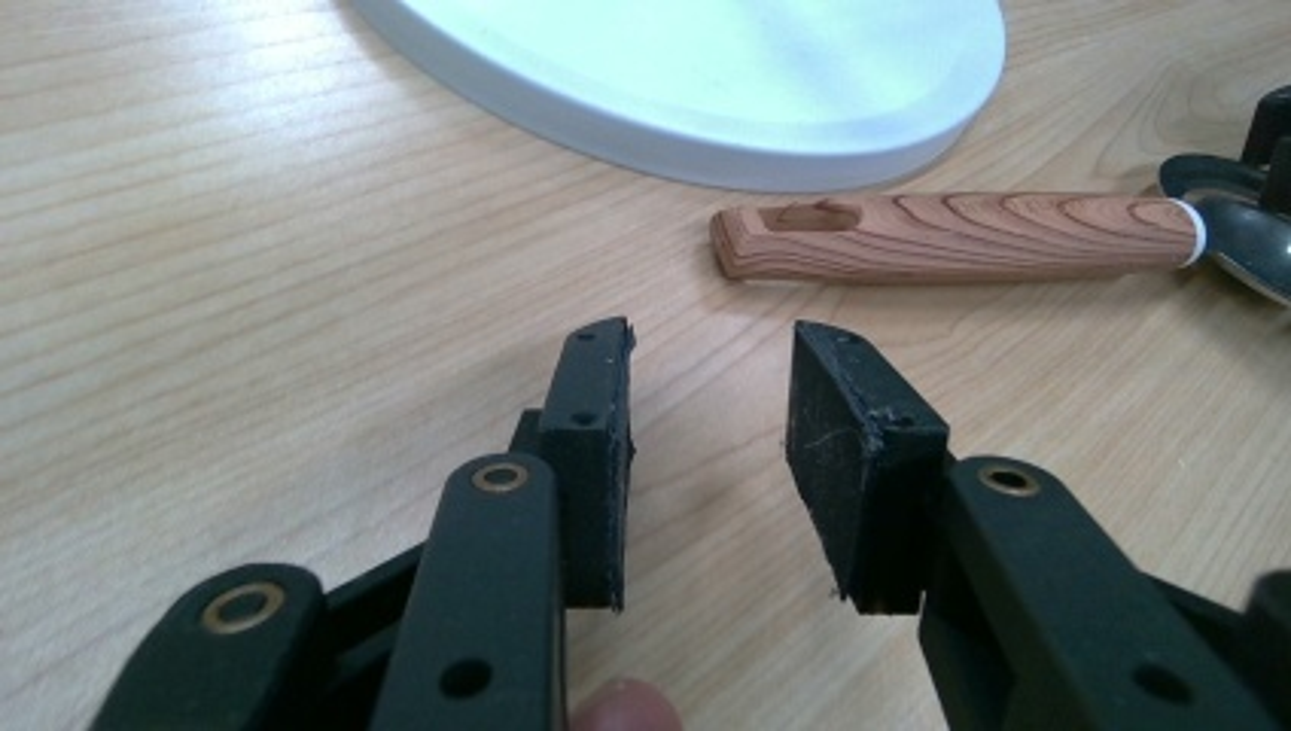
width of the wooden-handled scoop at (966,236): 2 cm
the wooden-handled scoop at (966,236) depth: 14 cm
